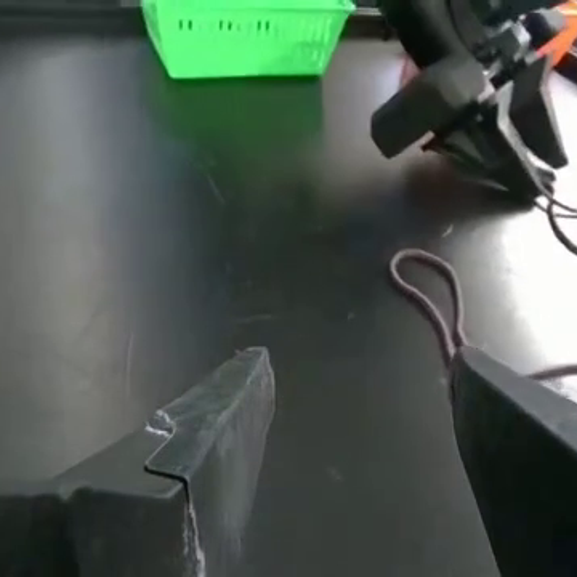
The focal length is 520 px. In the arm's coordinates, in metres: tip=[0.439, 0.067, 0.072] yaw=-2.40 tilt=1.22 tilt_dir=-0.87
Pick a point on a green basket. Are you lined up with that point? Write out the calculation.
Green basket: at (220, 39)
Where the gripper would land, going straight down: (325, 540)
Offset right in the picture ≈ -0.080 m
Offset up in the picture ≈ 0.333 m
Picture right, in the arm's axes = (cos(yaw), sin(yaw)) = (cos(-2.40), sin(-2.40)) = (-0.737, -0.675)
Picture up, in the arm's axes = (-sin(yaw), cos(yaw)) = (0.675, -0.737)
Move = offset right · picture right + offset up · picture up = -0.080 · (-0.737, -0.675) + 0.333 · (0.675, -0.737) = (0.284, -0.191) m
New position = tip + move = (0.439, 0.067) + (0.284, -0.191) = (0.723, -0.124) m
Distance to move = √(0.284² + (-0.191)²) = 0.342 m
Lined up (within 0.02 m)? 0.342 ≥ 0.02, so no
